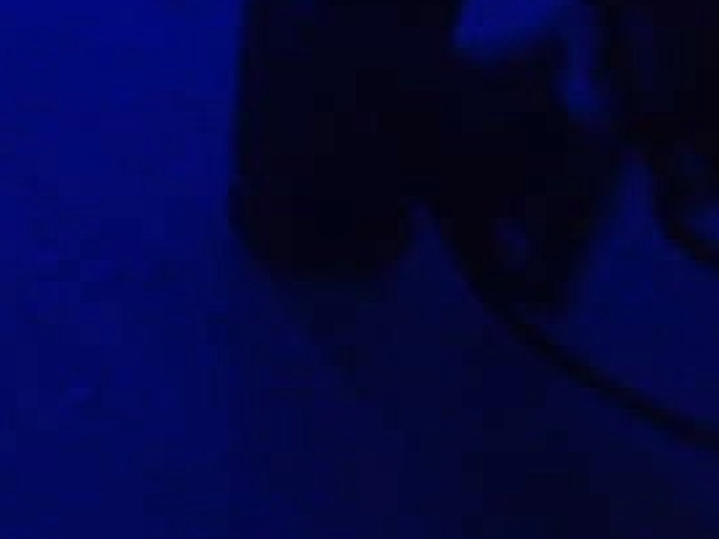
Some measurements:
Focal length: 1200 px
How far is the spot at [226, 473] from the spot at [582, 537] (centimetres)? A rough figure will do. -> 10 cm.
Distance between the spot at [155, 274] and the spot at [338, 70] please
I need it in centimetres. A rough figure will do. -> 11 cm.
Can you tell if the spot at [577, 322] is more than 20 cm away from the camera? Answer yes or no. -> Yes.
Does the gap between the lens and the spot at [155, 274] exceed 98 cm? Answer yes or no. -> No.
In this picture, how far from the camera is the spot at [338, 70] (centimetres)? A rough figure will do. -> 34 cm.
